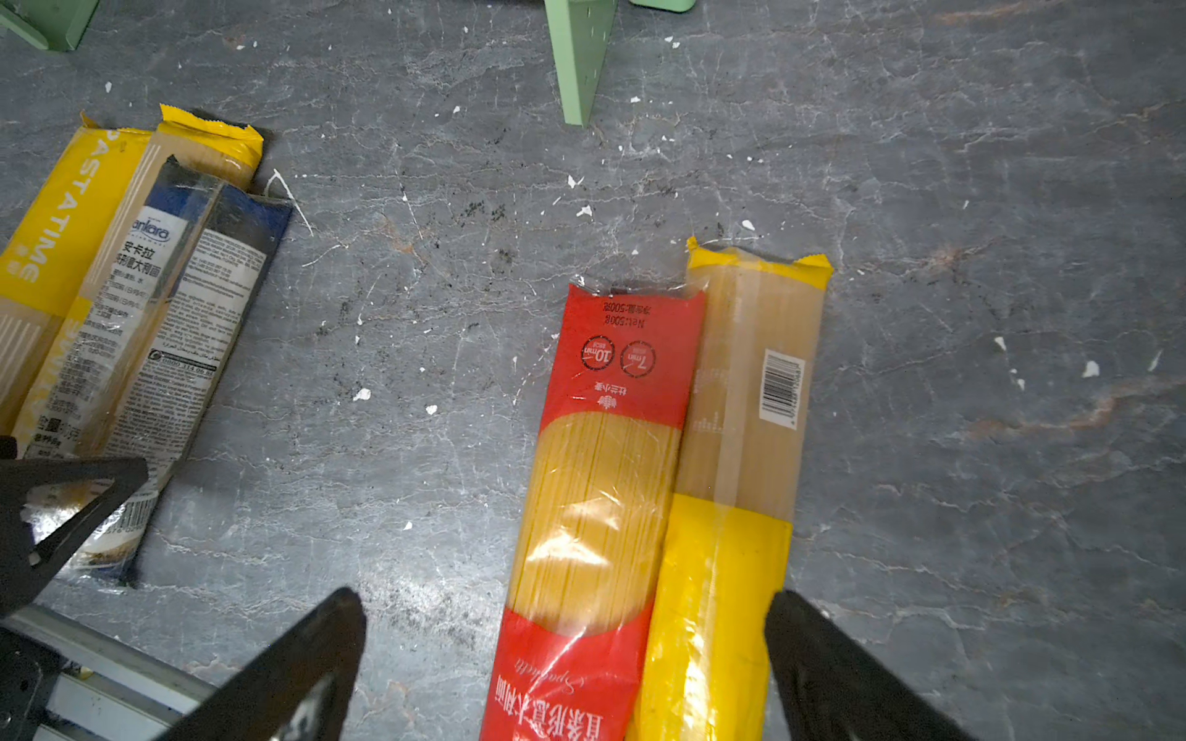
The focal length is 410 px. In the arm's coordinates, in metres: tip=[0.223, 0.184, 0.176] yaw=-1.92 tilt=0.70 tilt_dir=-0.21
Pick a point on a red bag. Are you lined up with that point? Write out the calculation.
Red bag: at (603, 488)
Going straight down, the gripper lands at: (601, 530)
Offset right in the picture ≈ 0.001 m
Offset up in the picture ≈ 0.020 m
Picture right, in the arm's axes = (cos(yaw), sin(yaw)) = (cos(-1.92), sin(-1.92)) = (-0.342, -0.940)
Picture up, in the arm's axes = (-sin(yaw), cos(yaw)) = (0.940, -0.342)
Move = offset right · picture right + offset up · picture up = 0.001 · (-0.342, -0.940) + 0.020 · (0.940, -0.342) = (0.018, -0.008) m
Goal = tip + move = (0.223, 0.184) + (0.018, -0.008) = (0.241, 0.176) m
Distance to move = √(0.018² + (-0.008)²) = 0.01970 m
Lined up (within 0.02 m)? 0.01970 < 0.02, so yes
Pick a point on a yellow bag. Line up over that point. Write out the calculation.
Yellow bag: at (731, 513)
Going straight down, the gripper lands at: (601, 530)
Offset right in the picture ≈ 0.066 m
Offset up in the picture ≈ 0.010 m
Picture right, in the arm's axes = (cos(yaw), sin(yaw)) = (cos(-1.92), sin(-1.92)) = (-0.342, -0.940)
Picture up, in the arm's axes = (-sin(yaw), cos(yaw)) = (0.940, -0.342)
Move = offset right · picture right + offset up · picture up = 0.066 · (-0.342, -0.940) + 0.010 · (0.940, -0.342) = (-0.013, -0.065) m
Goal = tip + move = (0.223, 0.184) + (-0.013, -0.065) = (0.210, 0.119) m
Distance to move = √((-0.013)² + (-0.065)²) = 0.066 m
Lined up to begin with (within 0.02 m)? 0.066 ≥ 0.02, so no
